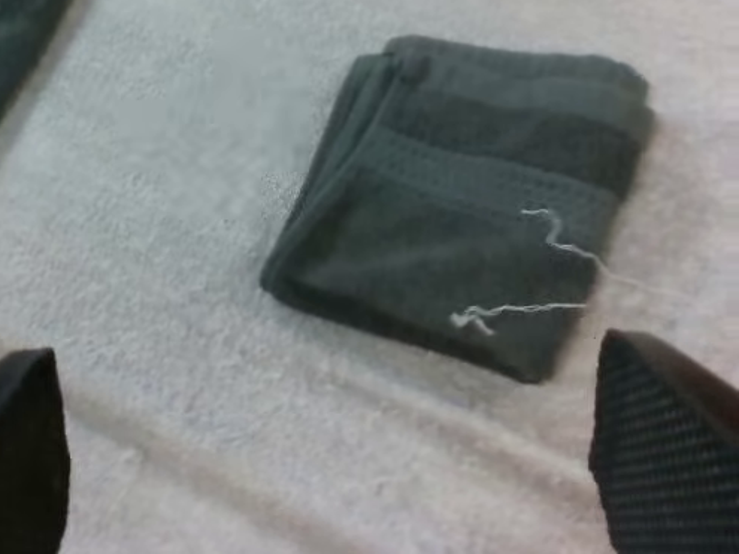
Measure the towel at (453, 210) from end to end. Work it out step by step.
True span ≈ 16.0 cm
Opposite edges: (403, 339), (516, 52)
Span in the image = √((516 − 403)² + (339 − 52)²) = 308 px
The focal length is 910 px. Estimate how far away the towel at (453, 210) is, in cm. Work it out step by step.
Depth = focal length × true span ÷ span in the image = 910 × 16.0 ÷ 308 = 47.3 cm
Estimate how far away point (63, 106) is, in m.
0.563
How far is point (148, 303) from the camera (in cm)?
48.0
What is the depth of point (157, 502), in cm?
42.7
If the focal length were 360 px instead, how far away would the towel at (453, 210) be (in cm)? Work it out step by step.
Depth = focal length × true span ÷ span in the image = 360 × 16.0 ÷ 308 = 18.7 cm
